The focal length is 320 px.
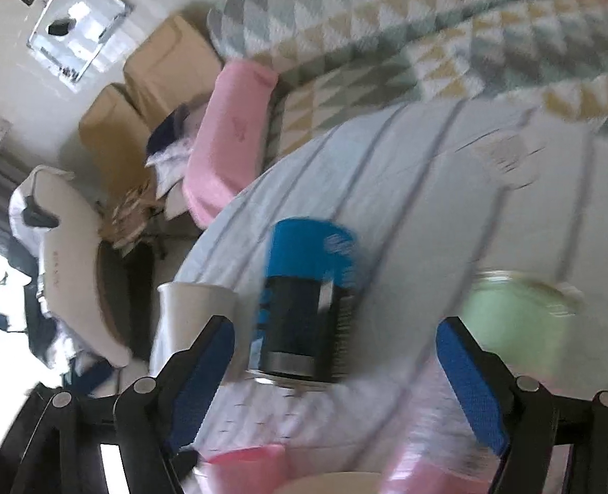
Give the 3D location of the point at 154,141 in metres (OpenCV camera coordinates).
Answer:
(-0.635, -0.435, 1.179)

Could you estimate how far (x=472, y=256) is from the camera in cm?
19.0

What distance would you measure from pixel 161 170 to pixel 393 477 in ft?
4.471

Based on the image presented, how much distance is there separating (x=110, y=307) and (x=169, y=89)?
42.97 inches

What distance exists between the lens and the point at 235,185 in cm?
79.6

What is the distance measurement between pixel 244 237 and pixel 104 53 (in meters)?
1.520

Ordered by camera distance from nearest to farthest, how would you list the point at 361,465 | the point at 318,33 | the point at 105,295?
1. the point at 361,465
2. the point at 318,33
3. the point at 105,295

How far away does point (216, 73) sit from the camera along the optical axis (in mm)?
1150

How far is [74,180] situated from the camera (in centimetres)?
186.1

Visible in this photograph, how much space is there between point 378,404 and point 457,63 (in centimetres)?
88.0

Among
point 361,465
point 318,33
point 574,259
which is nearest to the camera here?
point 574,259

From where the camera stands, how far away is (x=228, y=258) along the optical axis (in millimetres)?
330

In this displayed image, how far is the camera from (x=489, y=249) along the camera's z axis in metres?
0.185

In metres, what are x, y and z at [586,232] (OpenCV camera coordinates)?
(0.181, -0.009, 0.145)

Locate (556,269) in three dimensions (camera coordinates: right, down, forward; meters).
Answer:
(0.156, 0.015, 0.151)

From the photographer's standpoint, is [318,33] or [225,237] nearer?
[225,237]

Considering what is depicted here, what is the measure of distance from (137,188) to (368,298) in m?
1.741

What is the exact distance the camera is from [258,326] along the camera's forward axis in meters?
0.200

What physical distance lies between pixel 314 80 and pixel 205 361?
113.8 cm

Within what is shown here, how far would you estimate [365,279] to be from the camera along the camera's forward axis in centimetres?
23.2

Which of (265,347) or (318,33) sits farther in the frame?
(318,33)

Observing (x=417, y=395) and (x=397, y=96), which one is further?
(x=397, y=96)

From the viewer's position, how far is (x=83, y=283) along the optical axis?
1.287m
